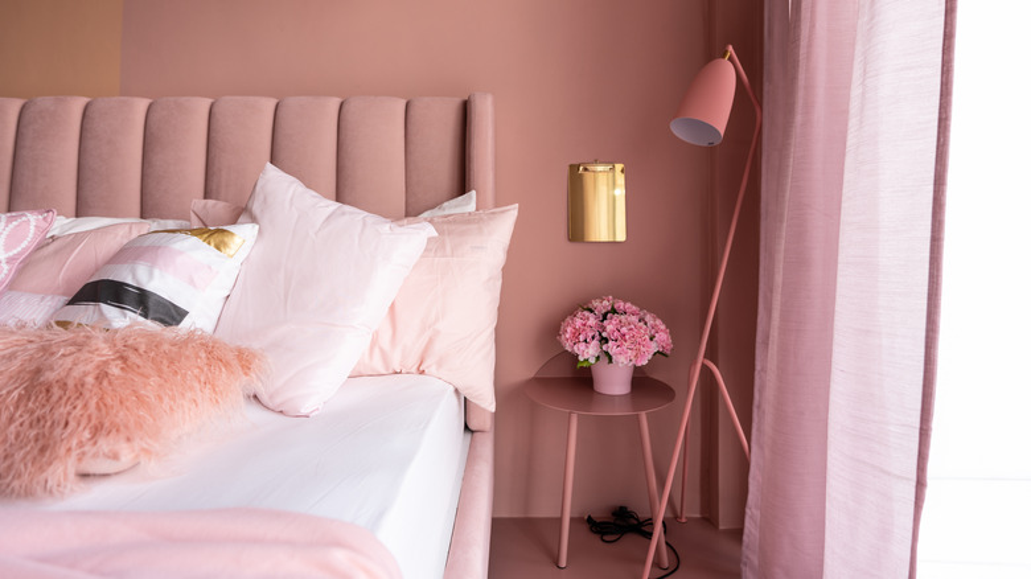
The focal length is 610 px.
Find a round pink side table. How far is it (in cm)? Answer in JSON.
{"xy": [602, 405], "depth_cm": 160.1}
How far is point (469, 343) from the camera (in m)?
1.507
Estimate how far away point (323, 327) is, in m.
1.241
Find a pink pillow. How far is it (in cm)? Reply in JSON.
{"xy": [313, 288], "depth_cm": 127.1}
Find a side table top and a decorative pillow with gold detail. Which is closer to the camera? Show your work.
Side table top: pixel (599, 402), depth ≈ 162.3 cm
Decorative pillow with gold detail: pixel (164, 279), depth ≈ 120.8 cm
Depths: 120.8 < 162.3
Closer to the camera: decorative pillow with gold detail
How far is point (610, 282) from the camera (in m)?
1.932
